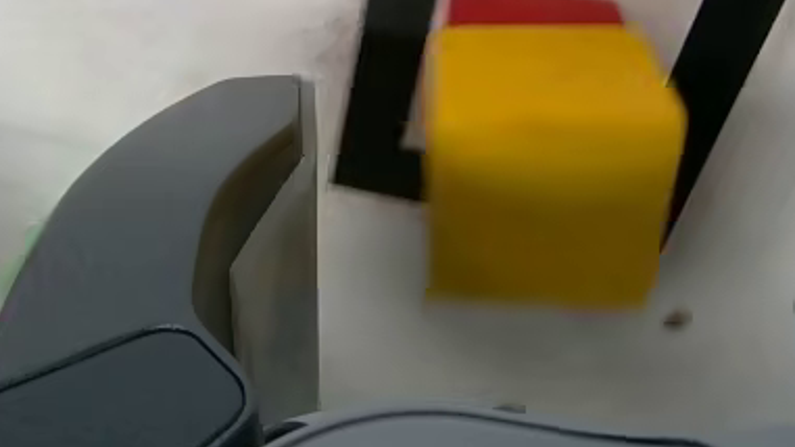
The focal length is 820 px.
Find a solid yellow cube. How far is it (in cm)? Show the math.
Position in the image: (553, 120)
Edge pixels: (426, 166), (677, 166)
Size in the image = 677 − 426 = 251 px
Physical size ≈ 4.1 cm
Depth = focal length × physical size ÷ size in the image = 820 × 4.1 ÷ 251 = 13.4 cm
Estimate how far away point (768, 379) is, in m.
0.250
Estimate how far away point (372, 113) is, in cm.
22.3
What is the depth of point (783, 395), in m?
0.253
